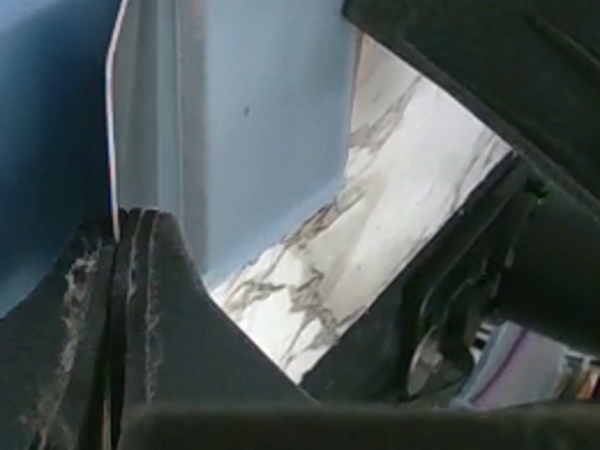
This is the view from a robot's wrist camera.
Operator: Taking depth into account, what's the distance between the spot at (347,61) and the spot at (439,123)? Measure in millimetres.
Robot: 124
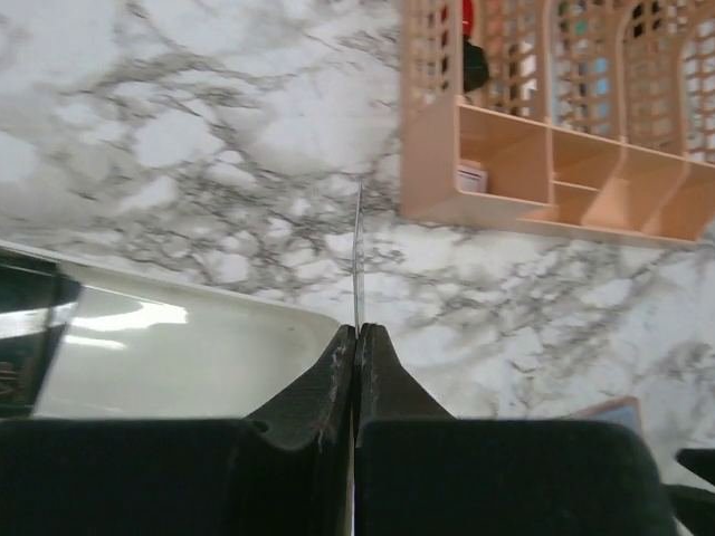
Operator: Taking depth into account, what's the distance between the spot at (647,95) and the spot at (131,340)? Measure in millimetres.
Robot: 504
